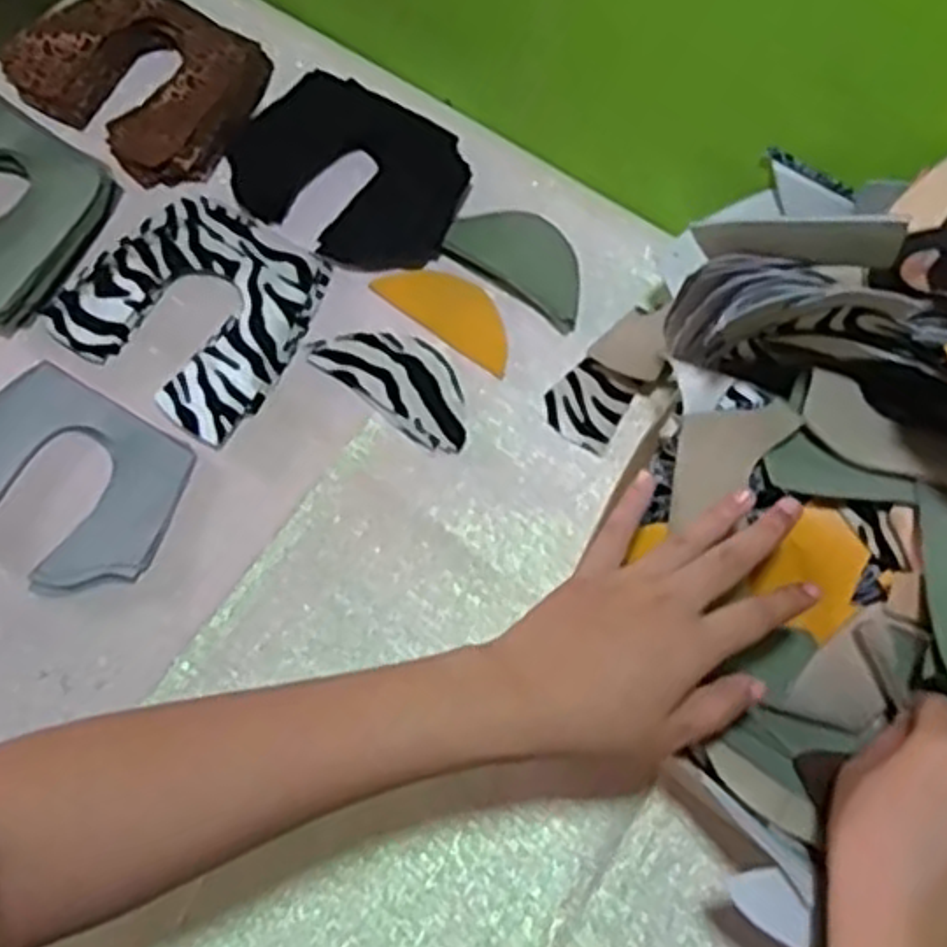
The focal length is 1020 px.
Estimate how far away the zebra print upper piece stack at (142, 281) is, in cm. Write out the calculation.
Edge pixels: (99, 254), (277, 382)
Actual span ≈ 14.7 cm
Span in the image = √((277 − 99)² + (382 − 254)²) = 219 px
Depth = focal length × actual span / span in the image = 1020 × 14.7 / 219 = 68.5 cm
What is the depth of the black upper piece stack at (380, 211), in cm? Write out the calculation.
Edge pixels: (240, 130), (445, 237)
Actual span ≈ 16.7 cm
Span in the image = √((445 − 240)² + (237 − 130)²) = 231 px
Depth = focal length × actual span / span in the image = 1020 × 16.7 / 231 = 73.7 cm
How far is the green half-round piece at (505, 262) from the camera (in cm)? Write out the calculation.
Edge pixels: (450, 226), (578, 310)
Actual span ≈ 10.6 cm
Span in the image = √((578 − 450)² + (310 − 226)²) = 153 px
Depth = focal length × actual span / span in the image = 1020 × 10.6 / 153 = 70.7 cm
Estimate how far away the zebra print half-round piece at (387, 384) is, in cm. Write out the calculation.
Edge pixels: (315, 342), (461, 451)
Actual span ≈ 11.9 cm
Span in the image = √((461 − 315)² + (451 − 342)²) = 182 px
Depth = focal length × actual span / span in the image = 1020 × 11.9 / 182 = 66.7 cm
